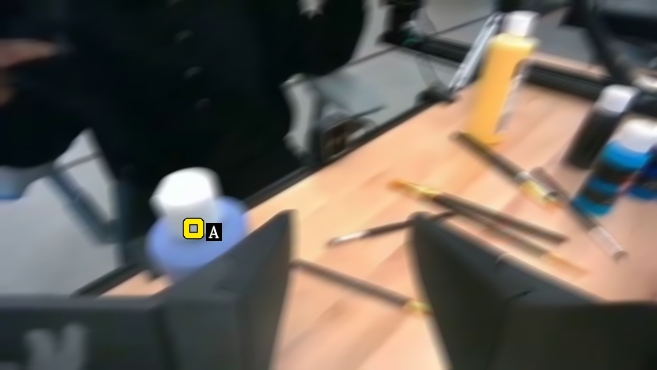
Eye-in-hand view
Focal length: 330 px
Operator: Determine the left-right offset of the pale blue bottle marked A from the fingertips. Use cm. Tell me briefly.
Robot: Approximately 7 centimetres to the left.
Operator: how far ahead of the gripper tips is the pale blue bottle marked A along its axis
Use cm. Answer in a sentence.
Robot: It's 4 centimetres.
